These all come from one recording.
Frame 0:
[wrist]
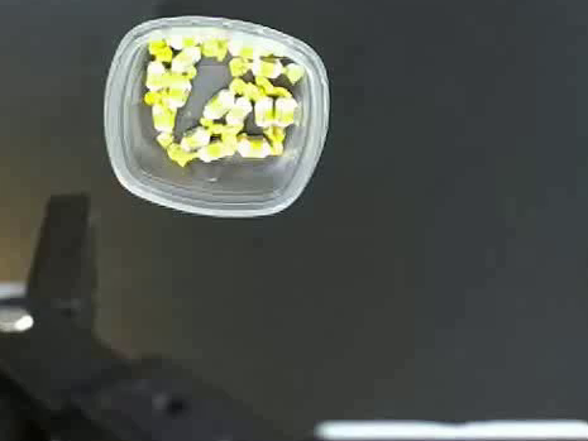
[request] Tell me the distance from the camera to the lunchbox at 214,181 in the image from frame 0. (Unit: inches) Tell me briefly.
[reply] 31.7 in from the camera.
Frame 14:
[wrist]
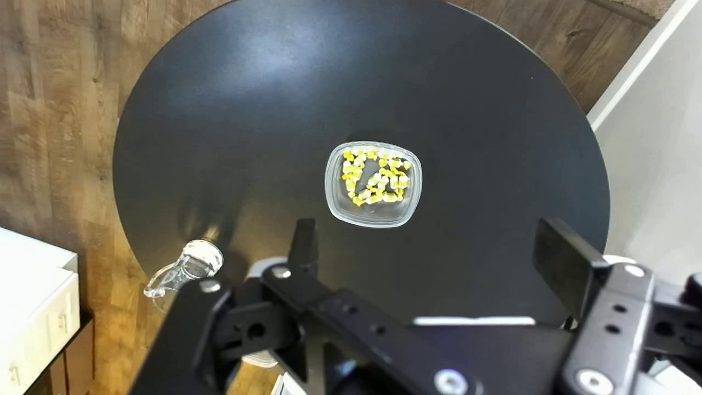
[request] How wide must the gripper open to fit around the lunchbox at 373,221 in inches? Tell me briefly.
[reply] I'd estimate 7.0 in.
